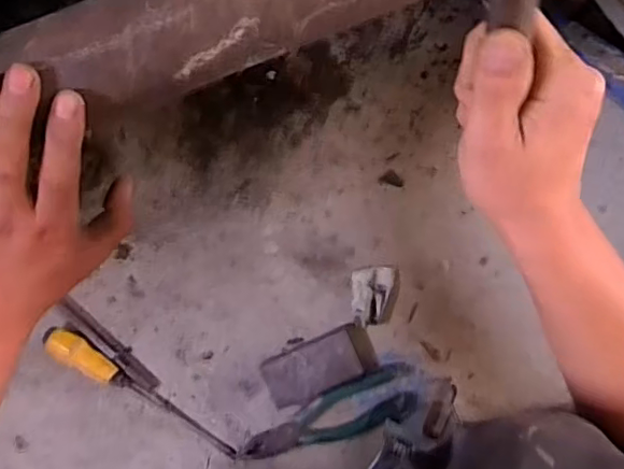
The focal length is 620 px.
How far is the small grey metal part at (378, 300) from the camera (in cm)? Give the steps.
Edge pixels: (375, 265), (375, 325)
Actual size across the view ≈ 6.7 cm
Apparent size = 325 - 265 = 60 px
Distance = focal length * actual size / apparent size = 620 * 6.7 / 60 = 69.2 cm
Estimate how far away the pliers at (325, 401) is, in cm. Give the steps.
Edge pixels: (239, 455), (413, 391)
Actual size across the view ≈ 20.7 cm
Apparent size = sqrt((413 - 239)^2 + (455 - 391)^2) = 185 px
Distance = focal length * actual size / apparent size = 620 * 20.7 / 185 = 69.4 cm
